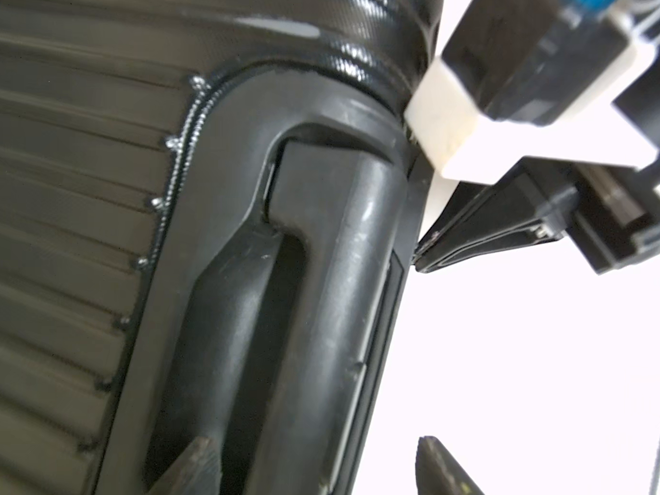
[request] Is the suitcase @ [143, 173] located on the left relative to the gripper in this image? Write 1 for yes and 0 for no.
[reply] 1
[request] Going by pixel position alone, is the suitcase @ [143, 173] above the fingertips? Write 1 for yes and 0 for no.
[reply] 1
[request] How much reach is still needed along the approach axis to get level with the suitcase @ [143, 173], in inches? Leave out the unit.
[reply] 1.8
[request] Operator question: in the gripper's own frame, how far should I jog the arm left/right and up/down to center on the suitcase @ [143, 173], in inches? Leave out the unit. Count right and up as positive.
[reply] [-2.3, 2.6]
